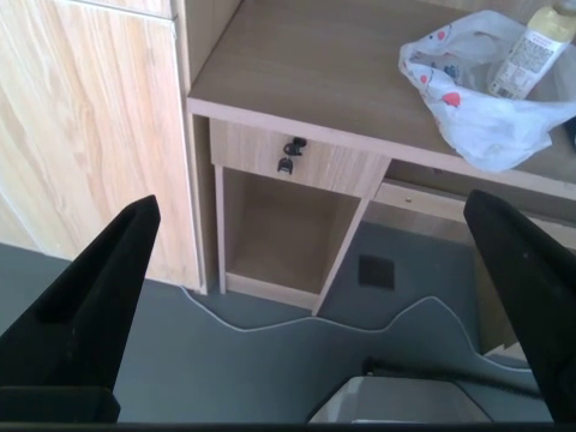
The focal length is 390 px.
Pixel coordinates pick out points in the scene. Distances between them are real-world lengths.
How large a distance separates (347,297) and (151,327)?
22.59 inches

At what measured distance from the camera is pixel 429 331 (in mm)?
1145

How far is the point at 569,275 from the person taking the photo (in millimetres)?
91

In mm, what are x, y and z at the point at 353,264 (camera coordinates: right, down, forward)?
(206, 158, 1244)

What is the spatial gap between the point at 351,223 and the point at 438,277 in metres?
0.607

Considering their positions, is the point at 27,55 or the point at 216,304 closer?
the point at 27,55

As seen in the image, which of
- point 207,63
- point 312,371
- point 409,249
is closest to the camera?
point 207,63

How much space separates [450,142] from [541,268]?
521 millimetres

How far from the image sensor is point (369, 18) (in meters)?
0.795

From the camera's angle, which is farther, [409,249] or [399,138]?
[409,249]

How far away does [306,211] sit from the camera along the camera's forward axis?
3.942ft

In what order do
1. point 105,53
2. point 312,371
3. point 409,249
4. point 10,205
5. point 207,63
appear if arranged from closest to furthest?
point 105,53 → point 207,63 → point 10,205 → point 312,371 → point 409,249

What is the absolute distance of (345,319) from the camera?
3.729 feet

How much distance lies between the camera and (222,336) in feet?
3.492

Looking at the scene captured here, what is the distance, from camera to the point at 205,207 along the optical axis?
2.709 ft

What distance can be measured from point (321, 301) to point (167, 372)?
0.444 metres

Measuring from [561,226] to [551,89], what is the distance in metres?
0.226

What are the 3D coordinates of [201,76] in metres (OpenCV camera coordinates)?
(-0.138, -0.220, 0.610)

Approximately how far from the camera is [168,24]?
497mm

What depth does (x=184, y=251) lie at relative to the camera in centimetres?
91.5

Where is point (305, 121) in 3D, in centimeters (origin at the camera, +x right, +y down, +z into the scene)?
(2.5, -13.9, 58.2)

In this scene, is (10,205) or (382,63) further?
(10,205)

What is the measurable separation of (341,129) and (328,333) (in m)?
0.701
